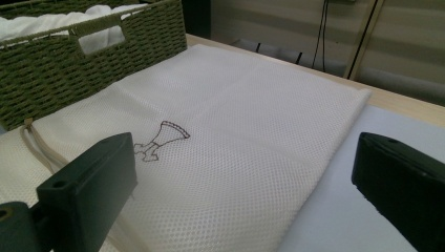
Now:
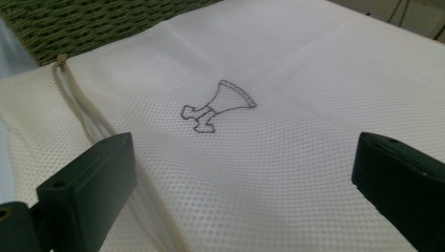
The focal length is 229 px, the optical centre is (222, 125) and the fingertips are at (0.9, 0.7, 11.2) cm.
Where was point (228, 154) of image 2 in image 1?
[171, 175]
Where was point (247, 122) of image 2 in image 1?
[183, 149]
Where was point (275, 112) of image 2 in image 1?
[204, 139]
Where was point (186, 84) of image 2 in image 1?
[135, 128]
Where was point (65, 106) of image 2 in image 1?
[34, 159]
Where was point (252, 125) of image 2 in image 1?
[187, 150]
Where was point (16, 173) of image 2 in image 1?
out of view
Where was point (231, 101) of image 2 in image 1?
[170, 135]
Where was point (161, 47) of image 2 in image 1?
[114, 103]
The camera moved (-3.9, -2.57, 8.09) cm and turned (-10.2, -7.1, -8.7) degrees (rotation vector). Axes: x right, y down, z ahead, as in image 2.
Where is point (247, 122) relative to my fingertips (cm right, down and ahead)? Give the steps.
Same point in image 1: (183, 149)
Lens distortion: small
Without the rotation = (183, 149) rotated by (10.2, 7.1, 8.7) degrees = (212, 104)
Disparity in x = 212 - 247 = -35 px
Pixels from centre = 212 - 222 = -10 px
Depth = (focal length * move right - pixels from centre * move ahead) / disparity = (229 * (-3.9) - (-10) * 8.09) / (-35) = (-893.1 - (-80.9)) / (-35) = -812.2 / (-35) = 23.2 cm
Right of the camera = (x - centre x) * depth / focal length = (247 - 222) * 23.2 / 229 = 2.5 cm
Down from the camera = (y - centre y) * depth / focal length = (122 - 125) * 23.2 / 229 = -0.3 cm
Offset = (right, down, depth) - fingertips = (2.5, -0.3, 23.2) - (0.9, 0.7, 11.2) = (1.6, -1.0, 12.0) cm
Between the fingers? no
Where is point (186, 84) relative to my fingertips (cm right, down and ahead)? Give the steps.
Same point in image 1: (135, 128)
Lens distortion: small
Without the rotation = (135, 128) rotated by (10.2, 7.1, 8.7) degrees = (168, 77)
Disparity in x = 168 - 186 = -18 px
Pixels from centre = 168 - 222 = -54 px
Depth = (focal length * move right - pixels from centre * move ahead) / disparity = (229 * (-3.9) - (-54) * 8.09) / (-18) = (-893.1 - (-436.86)) / (-18) = -456.24 / (-18) = 25.3 cm
Right of the camera = (x - centre x) * depth / focal length = (186 - 222) * 25.3 / 229 = -4.0 cm
Down from the camera = (y - centre y) * depth / focal length = (84 - 125) * 25.3 / 229 = -4.5 cm
Offset = (right, down, depth) - fingertips = (-4.0, -4.5, 25.3) - (0.9, 0.7, 11.2) = (-4.9, -5.2, 14.1) cm
Between the fingers? no
